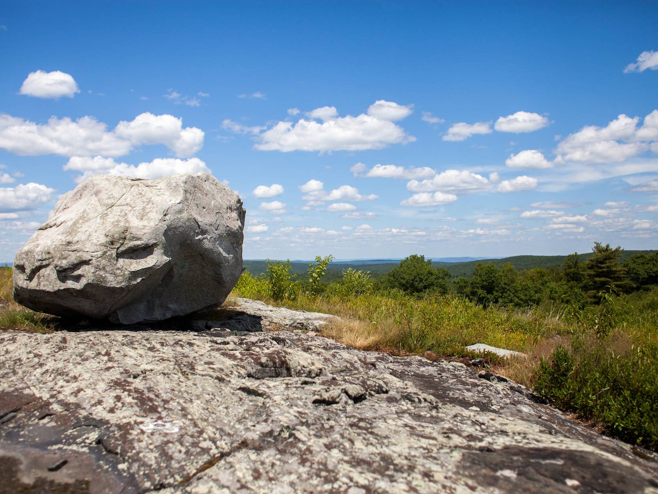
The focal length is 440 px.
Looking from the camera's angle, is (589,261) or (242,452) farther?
(589,261)

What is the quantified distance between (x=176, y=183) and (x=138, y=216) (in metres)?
0.76

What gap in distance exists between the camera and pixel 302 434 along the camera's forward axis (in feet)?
11.3

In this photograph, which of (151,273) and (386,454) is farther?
(151,273)

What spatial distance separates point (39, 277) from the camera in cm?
586

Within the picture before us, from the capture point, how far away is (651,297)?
33632 millimetres

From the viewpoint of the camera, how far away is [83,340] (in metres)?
5.10

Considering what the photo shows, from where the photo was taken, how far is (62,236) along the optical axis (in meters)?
5.97

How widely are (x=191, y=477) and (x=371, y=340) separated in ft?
15.6

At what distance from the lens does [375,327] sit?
27.0ft

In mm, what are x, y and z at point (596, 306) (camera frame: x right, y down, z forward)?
(4880, 1095, 7969)

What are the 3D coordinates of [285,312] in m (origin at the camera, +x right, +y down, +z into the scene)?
(-0.95, 1.43, 9.65)

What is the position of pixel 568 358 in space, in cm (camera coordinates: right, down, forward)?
(292, 136, 534)

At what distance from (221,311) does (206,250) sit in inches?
96.1

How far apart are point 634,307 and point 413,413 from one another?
24.0 feet

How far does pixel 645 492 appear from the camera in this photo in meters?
2.63

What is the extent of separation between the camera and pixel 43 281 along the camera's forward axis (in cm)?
581

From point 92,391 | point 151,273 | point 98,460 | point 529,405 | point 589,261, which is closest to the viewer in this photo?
point 98,460

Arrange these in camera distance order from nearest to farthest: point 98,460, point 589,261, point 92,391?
point 98,460
point 92,391
point 589,261

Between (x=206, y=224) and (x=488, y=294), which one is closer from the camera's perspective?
(x=206, y=224)

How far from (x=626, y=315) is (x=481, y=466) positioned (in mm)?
6312

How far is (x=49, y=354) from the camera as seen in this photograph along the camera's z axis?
457 cm

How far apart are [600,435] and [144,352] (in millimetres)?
4815
